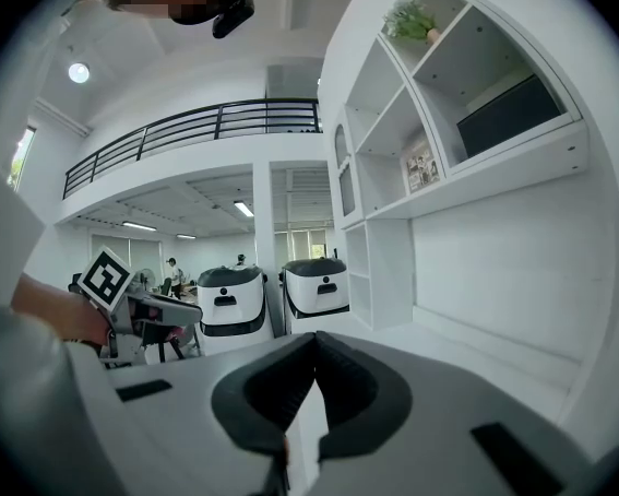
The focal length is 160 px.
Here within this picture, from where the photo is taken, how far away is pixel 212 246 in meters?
5.248

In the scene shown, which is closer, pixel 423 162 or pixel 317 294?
pixel 423 162

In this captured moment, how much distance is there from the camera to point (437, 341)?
1.518 ft

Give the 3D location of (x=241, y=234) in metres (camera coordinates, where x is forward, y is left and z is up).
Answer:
(5.436, 2.309, 0.474)

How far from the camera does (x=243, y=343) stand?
1067mm

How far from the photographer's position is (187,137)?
193.7 cm

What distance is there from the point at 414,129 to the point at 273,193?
3036 mm

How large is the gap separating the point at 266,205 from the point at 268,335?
4.569 ft

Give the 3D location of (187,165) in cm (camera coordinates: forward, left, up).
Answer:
(178.9, 161.2, 109.3)

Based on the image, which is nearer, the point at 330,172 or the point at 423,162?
the point at 423,162

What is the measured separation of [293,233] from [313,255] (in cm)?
103.2

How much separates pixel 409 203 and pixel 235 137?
2326 millimetres

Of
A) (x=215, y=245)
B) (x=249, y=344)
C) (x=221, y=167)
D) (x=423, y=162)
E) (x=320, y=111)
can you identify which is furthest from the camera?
(x=215, y=245)

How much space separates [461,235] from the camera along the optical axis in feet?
1.451

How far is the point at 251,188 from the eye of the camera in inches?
117.36

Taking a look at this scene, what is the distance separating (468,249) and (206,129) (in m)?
3.166

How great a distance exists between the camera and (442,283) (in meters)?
0.528

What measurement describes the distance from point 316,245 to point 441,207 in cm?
521.6

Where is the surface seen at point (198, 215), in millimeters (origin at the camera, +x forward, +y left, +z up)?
(3898, 2937, 864)

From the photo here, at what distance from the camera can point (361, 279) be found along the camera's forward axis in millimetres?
912

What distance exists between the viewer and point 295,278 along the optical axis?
4.238 feet

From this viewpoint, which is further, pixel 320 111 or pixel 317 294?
pixel 320 111

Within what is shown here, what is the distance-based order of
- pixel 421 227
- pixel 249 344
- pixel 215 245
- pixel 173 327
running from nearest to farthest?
pixel 173 327 < pixel 421 227 < pixel 249 344 < pixel 215 245
